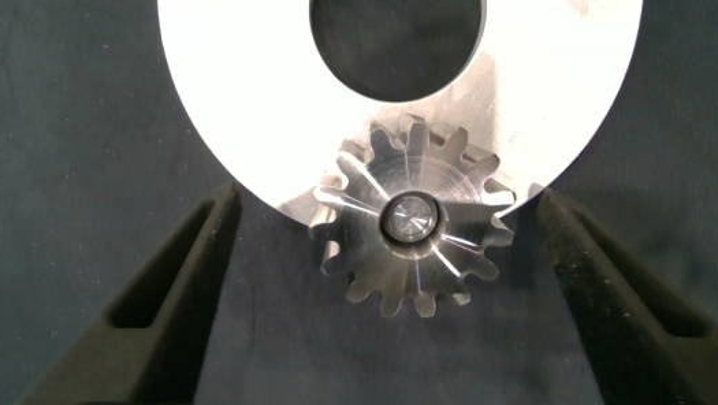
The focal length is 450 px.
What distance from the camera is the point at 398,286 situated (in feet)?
0.369

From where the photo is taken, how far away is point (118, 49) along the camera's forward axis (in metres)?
0.139

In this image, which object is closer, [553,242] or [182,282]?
[182,282]

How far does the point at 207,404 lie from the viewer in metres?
0.164

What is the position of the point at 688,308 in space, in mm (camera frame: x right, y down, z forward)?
(63, 20, 84)

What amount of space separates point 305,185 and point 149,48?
0.065m

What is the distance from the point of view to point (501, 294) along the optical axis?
0.510 ft

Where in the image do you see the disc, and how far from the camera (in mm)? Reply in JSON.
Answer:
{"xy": [572, 90], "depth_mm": 137}

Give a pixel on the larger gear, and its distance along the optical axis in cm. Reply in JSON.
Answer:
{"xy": [410, 227], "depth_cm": 11.1}

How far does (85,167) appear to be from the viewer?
0.480ft

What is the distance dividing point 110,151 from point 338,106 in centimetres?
7.7

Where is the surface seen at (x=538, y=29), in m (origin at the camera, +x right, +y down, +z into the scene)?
(0.053, -0.051, 0.133)

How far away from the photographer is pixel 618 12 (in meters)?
0.133

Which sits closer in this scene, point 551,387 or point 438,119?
point 438,119

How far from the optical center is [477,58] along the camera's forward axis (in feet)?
0.442

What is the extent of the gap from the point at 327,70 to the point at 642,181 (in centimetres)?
10.9

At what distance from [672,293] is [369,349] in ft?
0.326

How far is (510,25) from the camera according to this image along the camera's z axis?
133 millimetres

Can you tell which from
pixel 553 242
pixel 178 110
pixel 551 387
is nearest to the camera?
pixel 553 242
